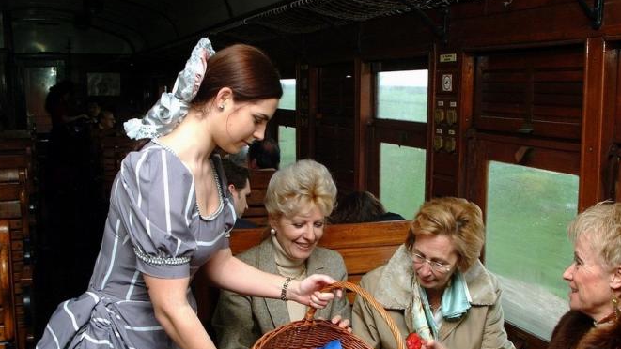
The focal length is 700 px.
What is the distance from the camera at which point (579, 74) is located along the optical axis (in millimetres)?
3585

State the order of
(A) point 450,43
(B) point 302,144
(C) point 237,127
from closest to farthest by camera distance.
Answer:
(C) point 237,127, (A) point 450,43, (B) point 302,144

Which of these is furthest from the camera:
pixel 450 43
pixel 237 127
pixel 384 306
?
pixel 450 43

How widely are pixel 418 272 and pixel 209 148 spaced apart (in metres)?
1.23

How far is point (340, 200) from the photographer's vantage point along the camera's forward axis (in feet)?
13.9

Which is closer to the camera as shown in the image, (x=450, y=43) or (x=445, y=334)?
(x=445, y=334)

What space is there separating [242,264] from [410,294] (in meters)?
0.84

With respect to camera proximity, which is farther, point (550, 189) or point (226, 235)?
point (550, 189)

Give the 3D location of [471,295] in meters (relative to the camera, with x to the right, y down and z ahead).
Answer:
(0.67, 0.51, 2.91)

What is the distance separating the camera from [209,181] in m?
2.08

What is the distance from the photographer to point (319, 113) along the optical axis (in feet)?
24.0

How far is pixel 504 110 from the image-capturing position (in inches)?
167

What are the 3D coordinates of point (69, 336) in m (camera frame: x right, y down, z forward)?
(-0.71, 0.48, 2.05)

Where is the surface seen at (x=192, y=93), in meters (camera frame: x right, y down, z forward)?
(-0.33, -0.23, 1.96)

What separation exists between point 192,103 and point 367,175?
14.6ft

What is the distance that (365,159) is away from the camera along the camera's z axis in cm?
632

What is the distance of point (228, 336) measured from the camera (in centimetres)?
285

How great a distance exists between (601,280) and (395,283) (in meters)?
1.01

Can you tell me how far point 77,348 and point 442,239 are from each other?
1.47 meters

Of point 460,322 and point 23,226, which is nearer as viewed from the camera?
point 460,322

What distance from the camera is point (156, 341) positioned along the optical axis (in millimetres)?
2078

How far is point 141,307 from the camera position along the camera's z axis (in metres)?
2.05

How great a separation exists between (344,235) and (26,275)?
2.51 metres
